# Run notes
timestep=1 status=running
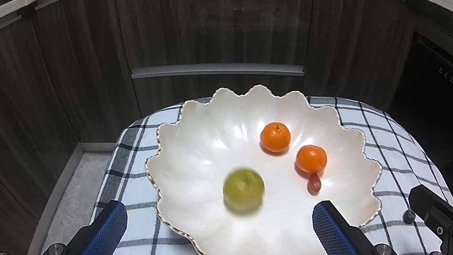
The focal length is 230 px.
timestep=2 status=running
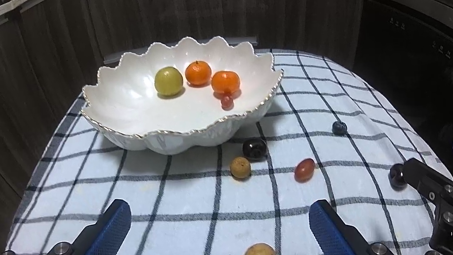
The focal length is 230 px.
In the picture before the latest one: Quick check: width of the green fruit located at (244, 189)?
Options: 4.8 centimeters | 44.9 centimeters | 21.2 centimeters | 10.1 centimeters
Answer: 4.8 centimeters
